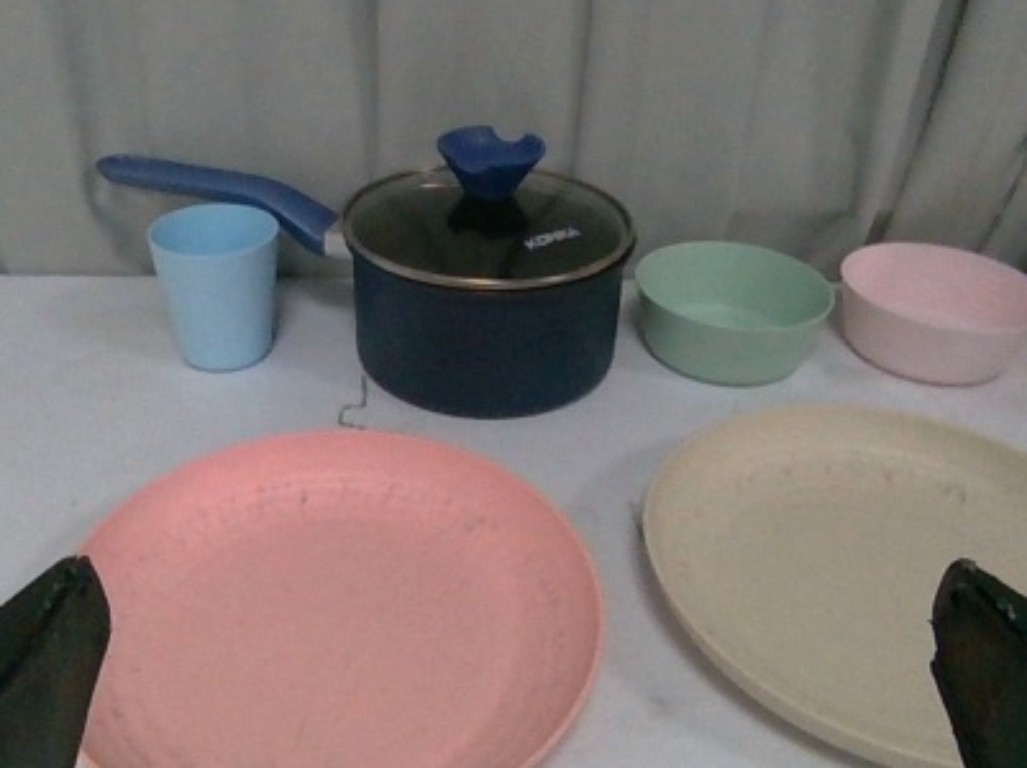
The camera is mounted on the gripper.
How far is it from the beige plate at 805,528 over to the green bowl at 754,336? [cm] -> approximately 13.3 centimeters
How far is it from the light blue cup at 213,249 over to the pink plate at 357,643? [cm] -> approximately 29.0 centimeters
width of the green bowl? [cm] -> approximately 11.0 centimeters
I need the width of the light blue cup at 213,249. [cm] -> approximately 6.2 centimeters
